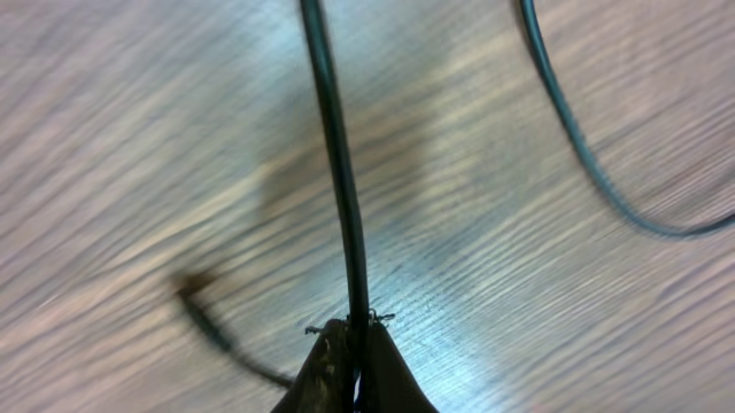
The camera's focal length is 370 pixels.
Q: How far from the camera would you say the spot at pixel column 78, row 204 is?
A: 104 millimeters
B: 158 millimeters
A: B
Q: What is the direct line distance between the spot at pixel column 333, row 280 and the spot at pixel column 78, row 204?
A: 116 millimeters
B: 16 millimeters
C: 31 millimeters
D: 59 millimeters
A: A
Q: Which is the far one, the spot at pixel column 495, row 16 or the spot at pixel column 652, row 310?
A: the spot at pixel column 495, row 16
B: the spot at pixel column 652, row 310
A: B
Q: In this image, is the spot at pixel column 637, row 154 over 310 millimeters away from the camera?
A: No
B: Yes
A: A
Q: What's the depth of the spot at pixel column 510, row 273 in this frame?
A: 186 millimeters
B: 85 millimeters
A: A
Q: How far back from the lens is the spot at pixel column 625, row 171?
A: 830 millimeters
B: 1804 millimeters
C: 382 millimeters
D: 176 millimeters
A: D
